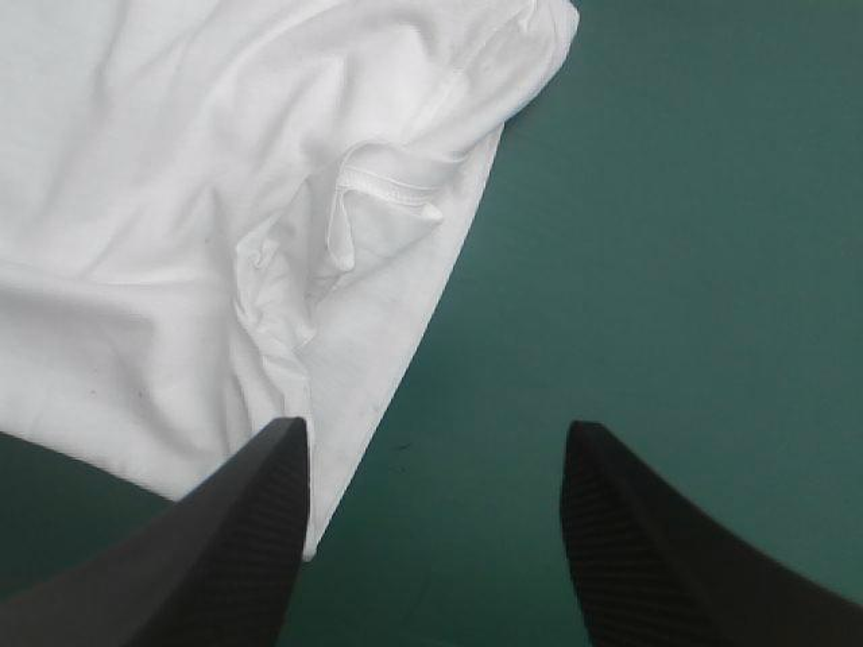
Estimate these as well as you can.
Input: The white T-shirt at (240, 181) — how far ahead of the fingertips along the approach axis?
Output: Estimated 18.0 centimetres.
Input: Tell me how to nudge the arm so it's aiming right at the white T-shirt.
Output: You'd go 8.3 centimetres to the left and 1.7 centimetres up.
